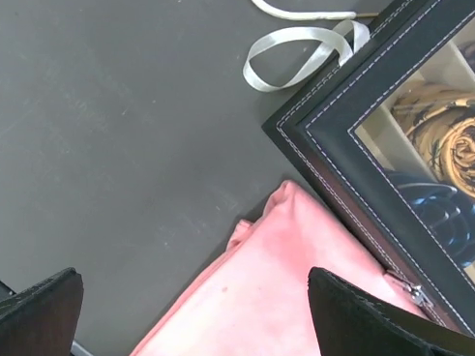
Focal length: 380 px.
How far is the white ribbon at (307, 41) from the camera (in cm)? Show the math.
Real size ≈ 7.8 cm
Endpoints: (257, 40), (364, 43)
Size in the image = √((364 - 257)² + (43 - 40)²) = 107 px
Depth = focal length × real size / size in the image = 380 × 7.8 / 107 = 27.7 cm
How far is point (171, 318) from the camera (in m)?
0.313
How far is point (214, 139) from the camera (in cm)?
30.0
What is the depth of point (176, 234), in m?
0.314
